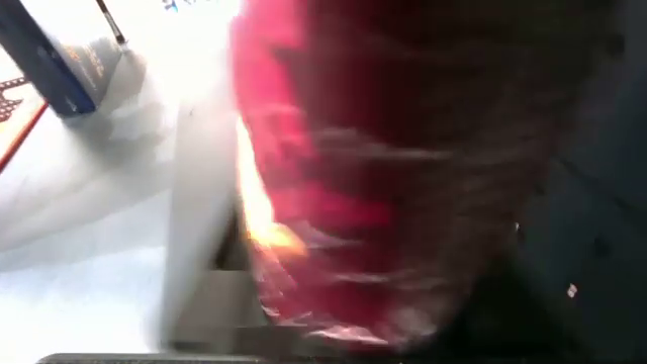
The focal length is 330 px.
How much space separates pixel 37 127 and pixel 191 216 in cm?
21.9

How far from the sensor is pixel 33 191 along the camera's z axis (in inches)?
9.69

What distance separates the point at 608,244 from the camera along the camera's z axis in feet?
0.321

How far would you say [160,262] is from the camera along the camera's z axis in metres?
0.190

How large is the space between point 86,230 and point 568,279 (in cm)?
25.8

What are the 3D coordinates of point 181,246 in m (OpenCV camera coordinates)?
(-0.083, 0.040, 0.198)

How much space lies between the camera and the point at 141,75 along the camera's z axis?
388 millimetres

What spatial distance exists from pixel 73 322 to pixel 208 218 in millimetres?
85

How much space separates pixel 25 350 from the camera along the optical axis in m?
0.161

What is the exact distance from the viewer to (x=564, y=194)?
0.349 feet

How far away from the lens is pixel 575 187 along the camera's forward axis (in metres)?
0.102

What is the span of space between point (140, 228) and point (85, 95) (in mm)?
178

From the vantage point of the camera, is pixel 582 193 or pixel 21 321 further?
pixel 21 321

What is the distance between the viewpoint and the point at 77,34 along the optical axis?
1.074 feet

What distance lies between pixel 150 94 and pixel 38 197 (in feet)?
0.497

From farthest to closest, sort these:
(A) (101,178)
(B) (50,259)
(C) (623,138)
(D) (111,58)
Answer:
1. (D) (111,58)
2. (A) (101,178)
3. (B) (50,259)
4. (C) (623,138)

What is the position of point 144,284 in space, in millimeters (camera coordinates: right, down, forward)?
(-96, 58, 181)

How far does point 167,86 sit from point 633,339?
39.9cm

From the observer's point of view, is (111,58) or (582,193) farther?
(111,58)

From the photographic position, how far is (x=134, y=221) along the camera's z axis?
216 mm

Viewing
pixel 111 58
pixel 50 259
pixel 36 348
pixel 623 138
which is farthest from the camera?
pixel 111 58

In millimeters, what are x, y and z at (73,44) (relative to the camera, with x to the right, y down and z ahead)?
(-232, -127, 311)
